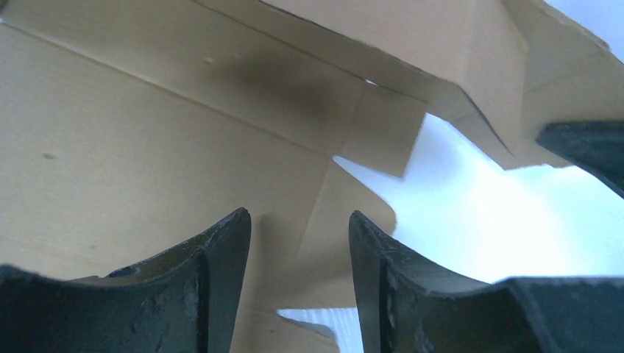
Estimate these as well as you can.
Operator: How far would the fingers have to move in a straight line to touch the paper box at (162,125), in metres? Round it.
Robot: approximately 0.08 m
